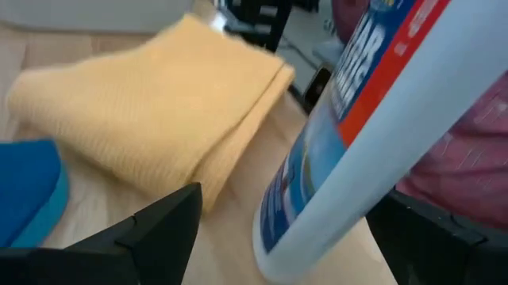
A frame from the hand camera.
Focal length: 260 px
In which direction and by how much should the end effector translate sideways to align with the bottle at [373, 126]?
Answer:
2.1 centimeters right to line up with the bottle at [373, 126].
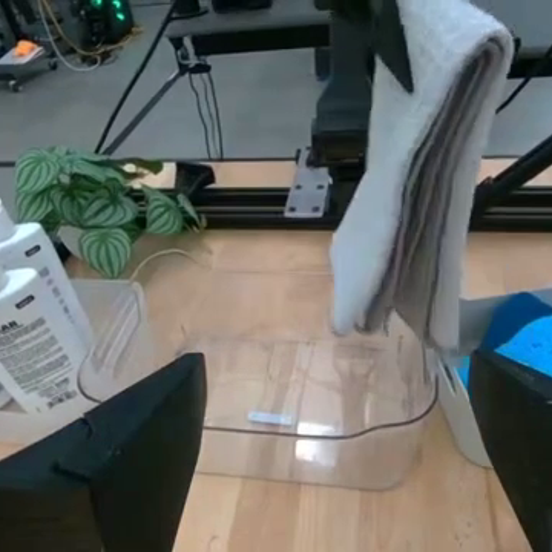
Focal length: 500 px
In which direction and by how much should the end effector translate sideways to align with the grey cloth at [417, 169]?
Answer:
5.2 centimeters right to line up with the grey cloth at [417, 169].
